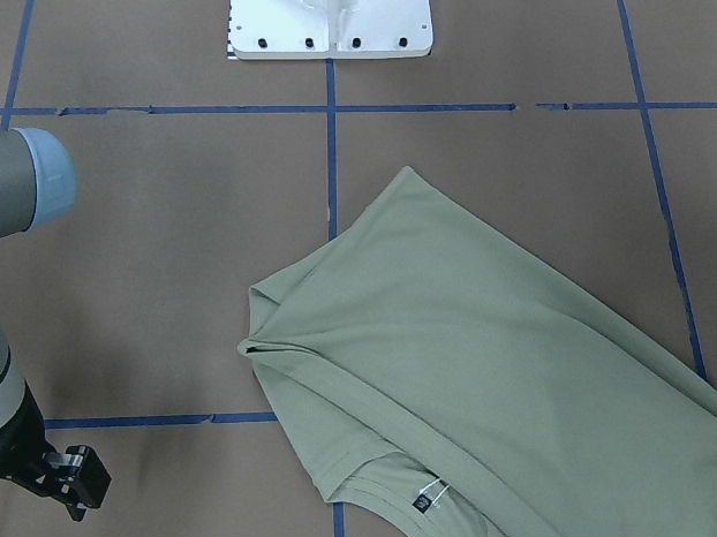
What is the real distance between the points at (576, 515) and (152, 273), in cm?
52.4
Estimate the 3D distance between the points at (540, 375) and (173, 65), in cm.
60.4
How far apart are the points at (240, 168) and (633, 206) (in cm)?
47.8
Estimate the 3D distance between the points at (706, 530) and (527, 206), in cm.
41.1
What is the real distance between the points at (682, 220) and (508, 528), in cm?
44.0
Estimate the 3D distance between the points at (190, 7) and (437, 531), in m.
0.750
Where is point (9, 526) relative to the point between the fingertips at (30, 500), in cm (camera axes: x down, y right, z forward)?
4.5, -5.8, 8.4
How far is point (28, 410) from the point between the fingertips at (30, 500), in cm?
16.3
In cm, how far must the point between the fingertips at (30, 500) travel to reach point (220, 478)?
18.1
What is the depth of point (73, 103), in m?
0.982
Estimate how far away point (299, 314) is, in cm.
86.1
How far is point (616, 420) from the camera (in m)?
0.831
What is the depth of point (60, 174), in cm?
62.1
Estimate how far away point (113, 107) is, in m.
0.985
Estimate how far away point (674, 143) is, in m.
1.009
